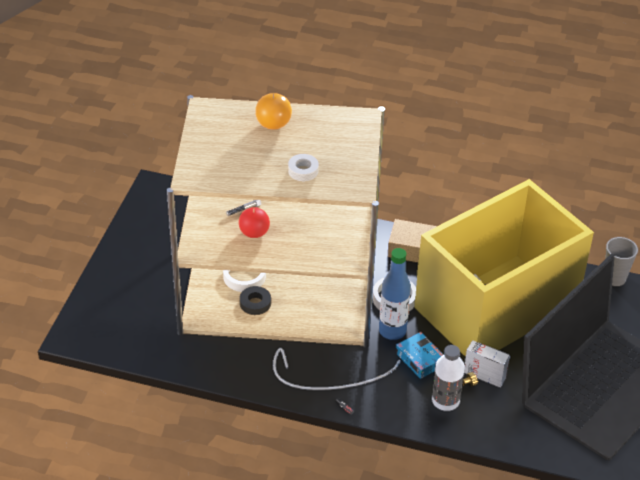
estimated depth of the laptop at (585, 368): 3.00 meters
estimated depth of the point at (539, 361): 2.90 meters
estimated depth of the bottle at (448, 379): 2.86 meters
estimated depth of the point at (354, 340): 3.04 meters
